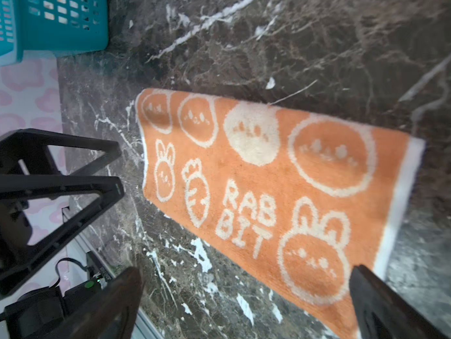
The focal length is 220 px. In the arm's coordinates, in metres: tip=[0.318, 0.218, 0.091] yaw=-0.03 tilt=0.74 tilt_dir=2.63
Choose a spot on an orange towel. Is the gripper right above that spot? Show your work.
Orange towel: pixel (288, 186)
Spot straight below the gripper: (306, 220)
Offset right in the image ≈ -0.013 m
Offset up in the image ≈ 0.021 m
Image right, in the arm's axes = (cos(yaw), sin(yaw)) = (cos(-0.03), sin(-0.03)) = (1.000, -0.030)
Image up, in the arm's axes = (-sin(yaw), cos(yaw)) = (0.030, 1.000)
Move = offset right × image right + offset up × image up = -0.013 × (1.000, -0.030) + 0.021 × (0.030, 1.000) = (-0.012, 0.021) m
Goal = tip + move = (0.318, 0.218) + (-0.012, 0.021) = (0.306, 0.239) m
Distance to move = √((-0.012)² + 0.021²) = 0.024 m
Lined up (within 0.02 m)? 0.024 ≥ 0.02, so no
